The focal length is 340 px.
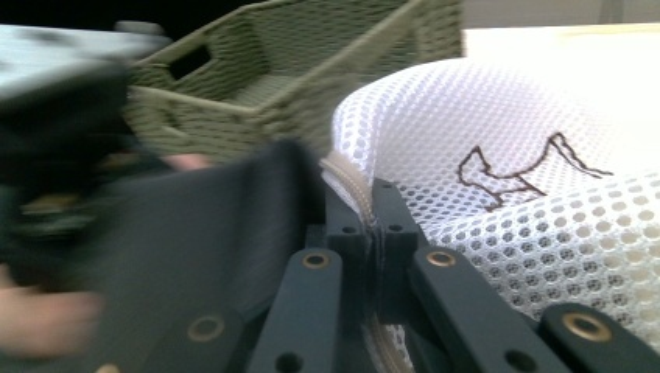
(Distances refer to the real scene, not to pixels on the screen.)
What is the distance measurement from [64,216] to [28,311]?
0.043 meters

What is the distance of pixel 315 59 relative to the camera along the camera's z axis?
52.0 cm

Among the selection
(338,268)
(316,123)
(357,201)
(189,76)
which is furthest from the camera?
(189,76)

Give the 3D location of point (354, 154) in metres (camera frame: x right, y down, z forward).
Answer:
(0.009, -0.011, 0.121)

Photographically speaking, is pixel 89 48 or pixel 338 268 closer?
pixel 338 268

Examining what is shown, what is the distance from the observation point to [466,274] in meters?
0.065

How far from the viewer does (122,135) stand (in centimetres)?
12.4

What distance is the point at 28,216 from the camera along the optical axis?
0.117 m

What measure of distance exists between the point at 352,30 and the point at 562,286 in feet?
1.342

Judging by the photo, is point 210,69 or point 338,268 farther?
point 210,69

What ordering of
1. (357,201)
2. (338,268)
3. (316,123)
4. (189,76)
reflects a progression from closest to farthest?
(338,268), (357,201), (316,123), (189,76)

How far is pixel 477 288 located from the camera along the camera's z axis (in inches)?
2.41

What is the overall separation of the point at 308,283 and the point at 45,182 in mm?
103

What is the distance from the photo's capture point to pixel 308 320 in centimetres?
5.4

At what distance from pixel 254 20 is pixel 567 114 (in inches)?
19.92

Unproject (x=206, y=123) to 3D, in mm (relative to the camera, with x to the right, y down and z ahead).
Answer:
(-100, -51, 275)

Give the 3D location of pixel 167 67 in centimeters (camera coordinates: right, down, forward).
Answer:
(-24.7, -18.1, 51.3)

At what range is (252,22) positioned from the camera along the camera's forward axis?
0.575 meters

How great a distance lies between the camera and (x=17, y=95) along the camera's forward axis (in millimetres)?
89

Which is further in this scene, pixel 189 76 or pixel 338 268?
pixel 189 76

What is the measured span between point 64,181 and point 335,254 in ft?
0.329

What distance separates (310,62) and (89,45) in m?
0.452

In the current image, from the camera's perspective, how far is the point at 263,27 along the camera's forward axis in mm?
561
